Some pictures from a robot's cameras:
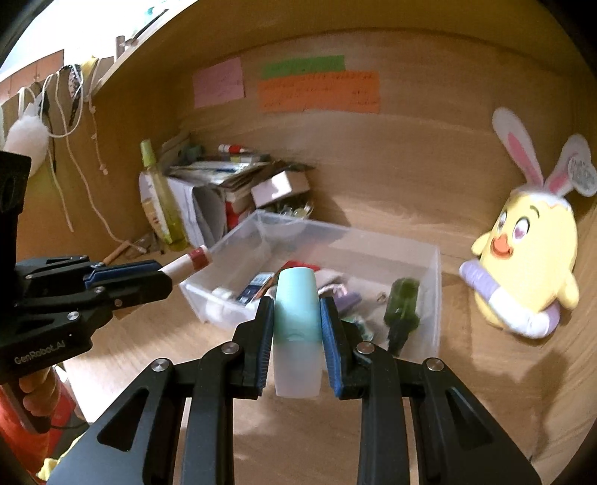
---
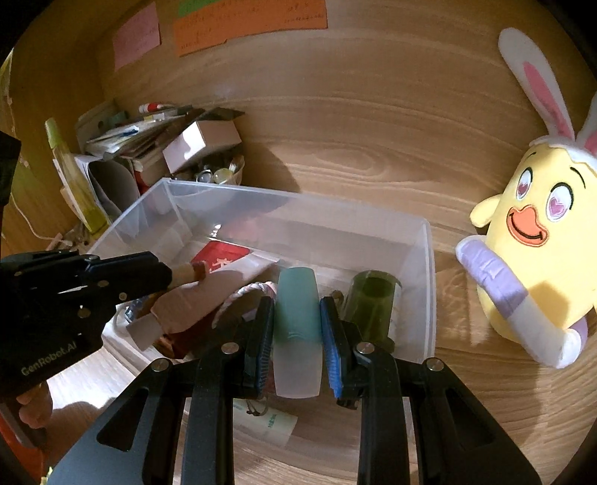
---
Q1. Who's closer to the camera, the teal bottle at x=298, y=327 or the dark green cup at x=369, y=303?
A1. the teal bottle

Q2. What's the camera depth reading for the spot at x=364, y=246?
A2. about 182 millimetres

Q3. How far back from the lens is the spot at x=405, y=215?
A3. about 152 millimetres

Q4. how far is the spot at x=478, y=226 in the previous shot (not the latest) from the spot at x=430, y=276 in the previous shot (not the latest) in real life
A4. about 154 millimetres

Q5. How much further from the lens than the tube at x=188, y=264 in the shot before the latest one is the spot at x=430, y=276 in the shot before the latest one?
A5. about 88 millimetres

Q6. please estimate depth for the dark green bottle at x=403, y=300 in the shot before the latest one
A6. about 225 millimetres

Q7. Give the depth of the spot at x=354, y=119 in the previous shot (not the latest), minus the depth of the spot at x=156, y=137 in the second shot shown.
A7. 78 millimetres

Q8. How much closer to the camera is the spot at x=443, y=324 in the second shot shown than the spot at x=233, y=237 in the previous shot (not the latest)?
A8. 129 millimetres

